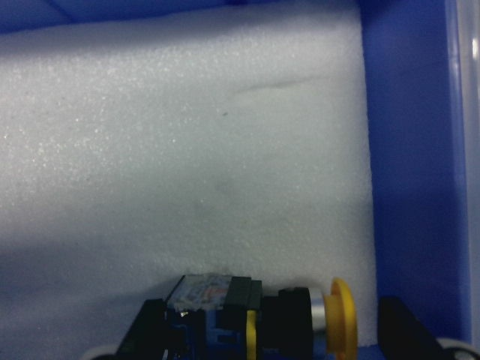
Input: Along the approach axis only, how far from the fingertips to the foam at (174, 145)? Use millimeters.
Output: 15 millimeters
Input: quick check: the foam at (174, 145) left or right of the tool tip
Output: Left
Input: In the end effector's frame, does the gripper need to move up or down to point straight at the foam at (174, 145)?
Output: Up
